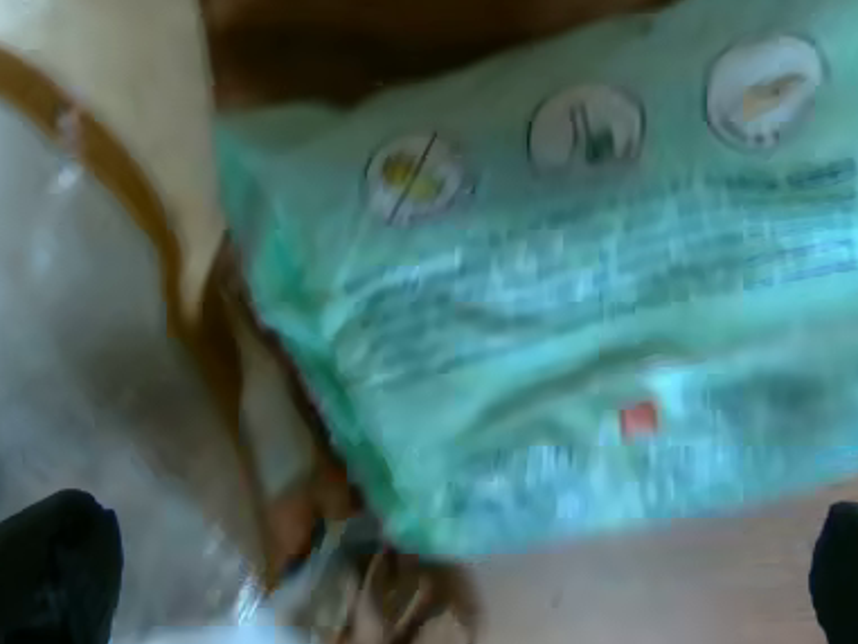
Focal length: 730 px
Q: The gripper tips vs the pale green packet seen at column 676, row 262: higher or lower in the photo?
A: Lower.
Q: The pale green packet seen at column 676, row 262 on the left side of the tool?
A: Nope.
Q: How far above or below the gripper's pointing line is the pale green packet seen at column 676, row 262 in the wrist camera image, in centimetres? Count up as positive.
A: 3
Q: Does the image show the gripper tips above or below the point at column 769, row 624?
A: Above.
